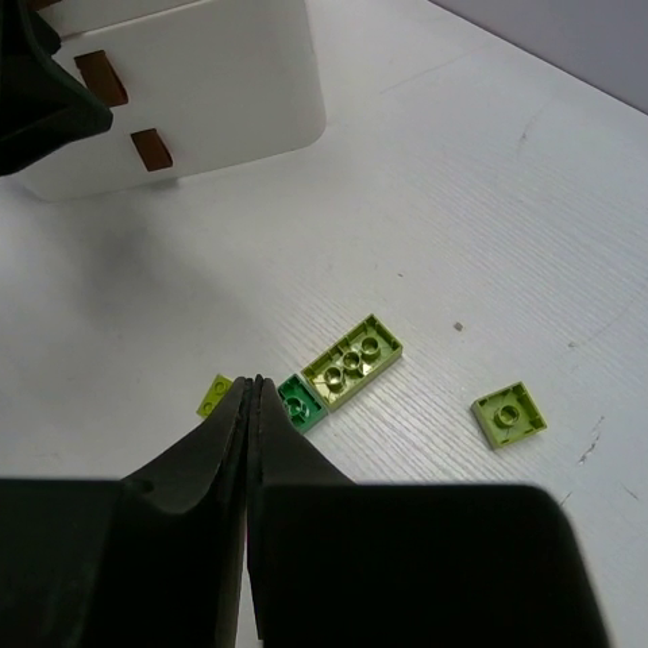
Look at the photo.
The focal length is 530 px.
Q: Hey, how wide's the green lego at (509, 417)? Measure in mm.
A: 35 millimeters.
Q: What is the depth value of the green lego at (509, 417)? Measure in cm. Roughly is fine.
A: 34 centimeters.
